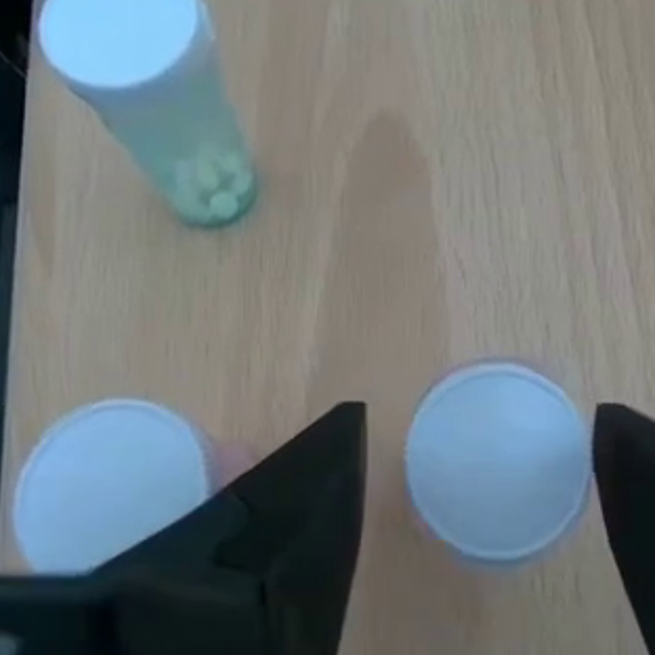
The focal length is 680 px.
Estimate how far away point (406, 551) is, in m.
0.15
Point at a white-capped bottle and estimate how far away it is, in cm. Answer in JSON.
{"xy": [496, 458], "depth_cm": 9.1}
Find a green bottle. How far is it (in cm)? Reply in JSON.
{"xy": [152, 78], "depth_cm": 11.0}
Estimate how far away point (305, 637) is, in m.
0.07
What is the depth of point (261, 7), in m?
0.19
